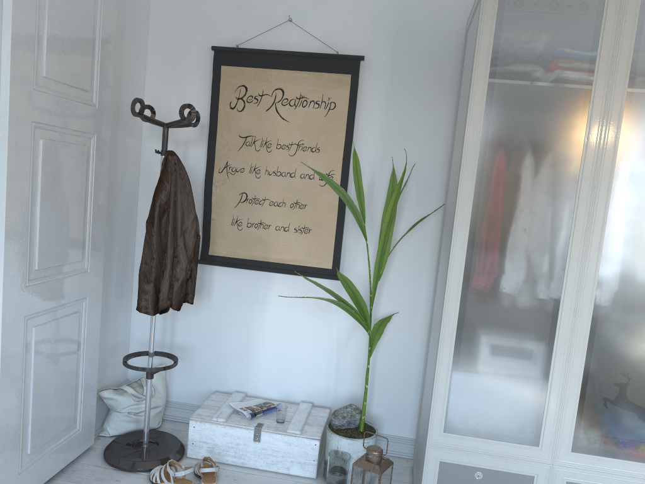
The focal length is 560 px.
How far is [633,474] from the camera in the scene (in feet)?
6.85

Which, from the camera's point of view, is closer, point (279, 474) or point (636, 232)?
point (279, 474)

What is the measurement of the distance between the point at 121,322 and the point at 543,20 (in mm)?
4242

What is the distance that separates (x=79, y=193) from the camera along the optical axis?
7.70 ft

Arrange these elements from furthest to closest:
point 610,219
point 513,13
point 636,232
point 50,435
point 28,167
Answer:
point 513,13 → point 610,219 → point 636,232 → point 50,435 → point 28,167

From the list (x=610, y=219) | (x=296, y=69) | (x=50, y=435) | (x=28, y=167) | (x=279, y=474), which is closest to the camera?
(x=28, y=167)

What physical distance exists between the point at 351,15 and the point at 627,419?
9.80ft

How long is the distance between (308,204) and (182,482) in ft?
4.68

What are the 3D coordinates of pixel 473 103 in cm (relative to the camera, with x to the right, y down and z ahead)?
(55, -55, 204)

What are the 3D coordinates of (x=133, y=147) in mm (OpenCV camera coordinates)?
(-994, -552, 2932)

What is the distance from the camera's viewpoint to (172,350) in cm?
311

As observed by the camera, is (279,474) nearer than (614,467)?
No

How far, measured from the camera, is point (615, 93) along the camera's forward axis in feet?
6.46

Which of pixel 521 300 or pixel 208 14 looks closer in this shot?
pixel 208 14

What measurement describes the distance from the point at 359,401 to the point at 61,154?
188 cm

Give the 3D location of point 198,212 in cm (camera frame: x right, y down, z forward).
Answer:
(-67, -21, 301)

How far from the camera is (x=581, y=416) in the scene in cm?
387

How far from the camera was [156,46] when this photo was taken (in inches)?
116

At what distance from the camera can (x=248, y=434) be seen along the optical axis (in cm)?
265

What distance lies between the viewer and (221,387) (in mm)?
3090

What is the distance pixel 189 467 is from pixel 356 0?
234 cm

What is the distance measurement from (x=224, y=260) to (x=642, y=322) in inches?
106

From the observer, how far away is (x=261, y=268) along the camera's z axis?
2.95m
